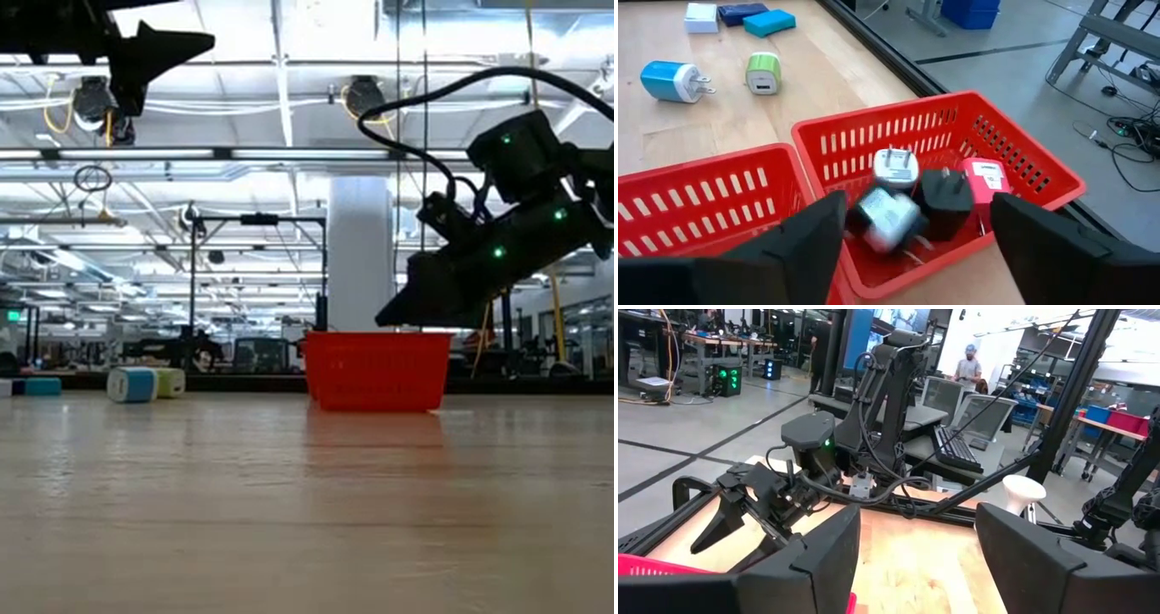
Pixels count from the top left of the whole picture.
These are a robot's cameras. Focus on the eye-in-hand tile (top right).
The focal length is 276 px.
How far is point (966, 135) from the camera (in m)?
0.235
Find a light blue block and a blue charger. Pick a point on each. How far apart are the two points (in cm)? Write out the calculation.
Light blue block: at (771, 21), depth ≈ 36.4 cm
Blue charger: at (673, 80), depth ≈ 23.0 cm
Offset in the image plane ≈ 11.8 cm
Depth offset = 36.4 − 23.0 = 13.4 cm
Straight-line distance = √(offset in the image plane² + depth offset²) = √(11.8² + 13.4²) = 17.9 cm
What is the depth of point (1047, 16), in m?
3.544
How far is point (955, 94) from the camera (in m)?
0.217
